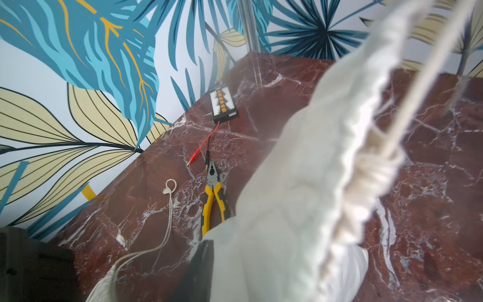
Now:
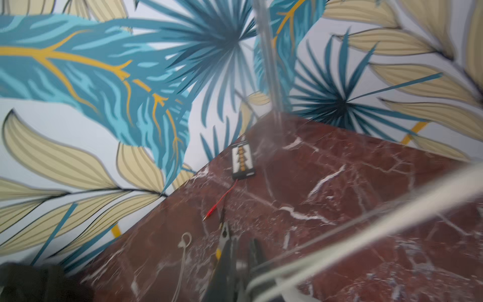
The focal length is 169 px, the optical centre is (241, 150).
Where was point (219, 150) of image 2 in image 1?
[196, 98]
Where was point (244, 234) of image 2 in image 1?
[232, 170]
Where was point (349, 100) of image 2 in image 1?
[330, 27]
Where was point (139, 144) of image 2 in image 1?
[96, 87]
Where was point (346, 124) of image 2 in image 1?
[327, 56]
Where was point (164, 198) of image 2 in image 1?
[140, 153]
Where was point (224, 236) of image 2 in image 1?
[212, 174]
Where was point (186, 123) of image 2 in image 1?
[151, 63]
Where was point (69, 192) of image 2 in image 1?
[13, 148]
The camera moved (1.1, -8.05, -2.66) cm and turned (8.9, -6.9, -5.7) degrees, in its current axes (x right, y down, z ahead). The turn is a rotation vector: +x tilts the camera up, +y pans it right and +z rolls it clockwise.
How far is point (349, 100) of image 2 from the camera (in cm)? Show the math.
In image 1: (330, 27)
Lens distortion: small, but non-square pixels can throw off triangulation
Depth ~ 51.9 cm
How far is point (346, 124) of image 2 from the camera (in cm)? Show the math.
In image 1: (327, 56)
Lens distortion: small, but non-square pixels can throw off triangulation
Depth ~ 57.3 cm
